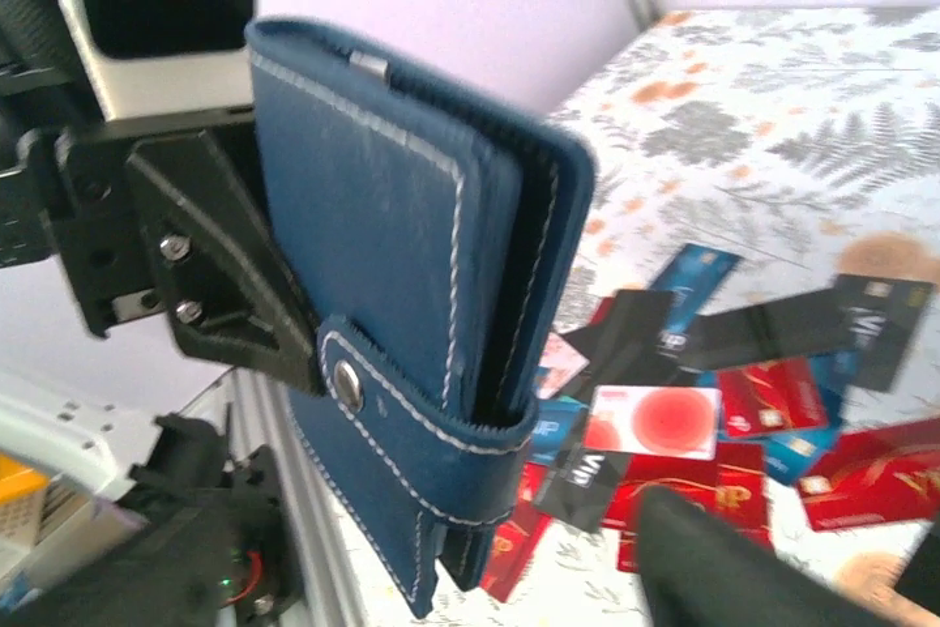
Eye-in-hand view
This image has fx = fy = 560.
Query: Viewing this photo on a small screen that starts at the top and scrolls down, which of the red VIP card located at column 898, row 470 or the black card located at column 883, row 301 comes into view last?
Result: the red VIP card
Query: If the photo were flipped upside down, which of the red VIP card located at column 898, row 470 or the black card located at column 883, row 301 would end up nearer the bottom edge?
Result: the black card
